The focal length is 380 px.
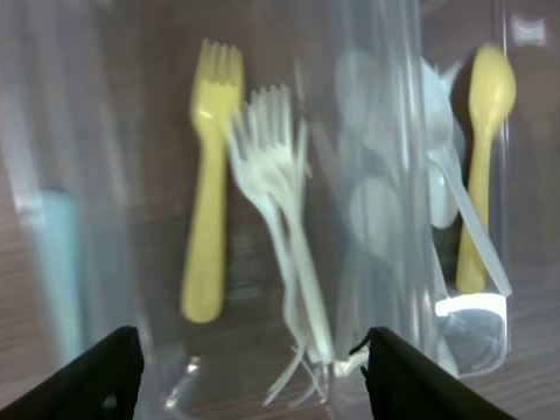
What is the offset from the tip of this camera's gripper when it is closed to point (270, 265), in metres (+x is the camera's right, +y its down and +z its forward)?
(0.000, 0.000, 0.139)

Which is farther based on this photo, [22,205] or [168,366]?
[168,366]

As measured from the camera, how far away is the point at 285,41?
0.718 ft

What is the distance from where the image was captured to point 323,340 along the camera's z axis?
9.73 inches

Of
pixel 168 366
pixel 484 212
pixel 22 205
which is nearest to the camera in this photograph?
pixel 22 205

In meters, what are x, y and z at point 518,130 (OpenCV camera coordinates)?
(0.153, -0.051, 0.251)

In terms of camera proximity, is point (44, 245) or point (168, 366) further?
point (168, 366)

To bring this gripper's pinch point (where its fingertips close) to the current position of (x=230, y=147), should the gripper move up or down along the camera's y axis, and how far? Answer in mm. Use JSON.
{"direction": "up", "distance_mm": 70}

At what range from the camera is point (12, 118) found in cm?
19.8

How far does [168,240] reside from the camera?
0.22 meters

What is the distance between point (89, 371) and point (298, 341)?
0.19 m

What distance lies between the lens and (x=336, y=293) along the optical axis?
0.802 ft

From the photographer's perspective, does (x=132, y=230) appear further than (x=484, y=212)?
No

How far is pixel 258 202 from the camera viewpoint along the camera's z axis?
228mm

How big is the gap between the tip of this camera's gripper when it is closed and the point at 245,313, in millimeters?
144

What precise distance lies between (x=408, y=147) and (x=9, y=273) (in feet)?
0.81

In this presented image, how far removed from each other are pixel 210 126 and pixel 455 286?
0.618 feet

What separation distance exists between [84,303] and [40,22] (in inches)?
6.27

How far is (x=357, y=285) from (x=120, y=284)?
0.15m

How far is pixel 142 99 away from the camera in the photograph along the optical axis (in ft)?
0.69

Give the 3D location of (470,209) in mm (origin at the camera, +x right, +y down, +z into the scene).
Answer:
(121, 0, 247)

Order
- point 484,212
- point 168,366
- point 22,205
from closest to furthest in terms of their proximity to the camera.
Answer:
point 22,205 → point 168,366 → point 484,212

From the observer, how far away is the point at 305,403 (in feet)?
0.82

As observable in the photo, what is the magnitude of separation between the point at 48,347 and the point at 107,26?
0.19 meters

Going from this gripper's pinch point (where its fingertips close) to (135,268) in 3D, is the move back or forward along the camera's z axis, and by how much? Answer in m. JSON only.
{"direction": "forward", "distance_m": 0.125}

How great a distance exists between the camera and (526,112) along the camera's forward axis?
0.824 feet

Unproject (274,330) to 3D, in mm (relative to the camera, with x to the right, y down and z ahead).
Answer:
(-4, 76, 240)
